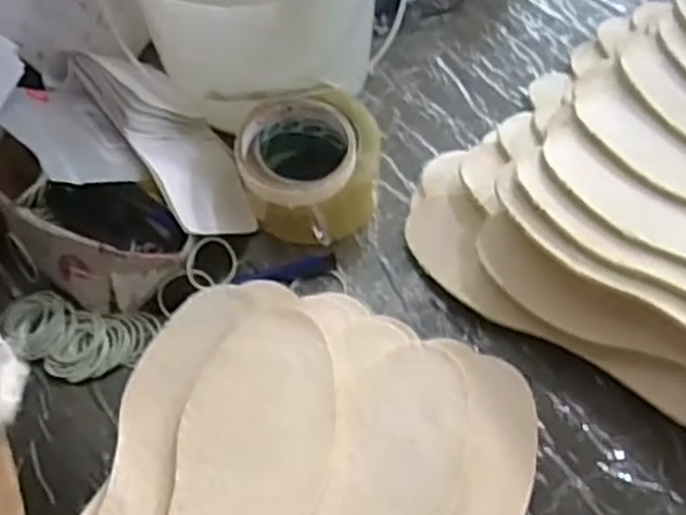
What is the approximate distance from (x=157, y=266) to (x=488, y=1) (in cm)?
40.6

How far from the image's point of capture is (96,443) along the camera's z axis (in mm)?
528

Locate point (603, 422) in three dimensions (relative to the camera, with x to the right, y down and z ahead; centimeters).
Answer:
(17.8, 11.3, 52.5)

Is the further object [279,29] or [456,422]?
[279,29]

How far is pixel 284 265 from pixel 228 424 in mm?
145

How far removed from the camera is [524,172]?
0.54 m

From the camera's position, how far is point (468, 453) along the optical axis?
18.71 inches

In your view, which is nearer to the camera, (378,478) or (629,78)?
(378,478)

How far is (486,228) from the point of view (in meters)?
0.55

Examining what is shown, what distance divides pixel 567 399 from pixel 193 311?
263 millimetres

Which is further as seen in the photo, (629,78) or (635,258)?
(629,78)

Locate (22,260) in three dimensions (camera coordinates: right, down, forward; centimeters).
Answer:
(-23.8, 0.2, 58.2)

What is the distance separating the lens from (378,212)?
613 mm

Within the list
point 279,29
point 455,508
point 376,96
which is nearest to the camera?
point 455,508

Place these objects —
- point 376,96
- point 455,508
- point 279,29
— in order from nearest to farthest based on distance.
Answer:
point 455,508
point 279,29
point 376,96

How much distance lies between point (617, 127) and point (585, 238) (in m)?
0.10

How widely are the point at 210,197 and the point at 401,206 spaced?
15.0 centimetres

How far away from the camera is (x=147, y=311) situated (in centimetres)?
57.2

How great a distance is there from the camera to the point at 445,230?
0.58 metres

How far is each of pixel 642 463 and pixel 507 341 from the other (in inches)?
4.67

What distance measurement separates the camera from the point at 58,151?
529 mm

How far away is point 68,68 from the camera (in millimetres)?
570

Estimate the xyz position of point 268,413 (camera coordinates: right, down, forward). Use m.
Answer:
(-0.047, 0.098, 0.487)
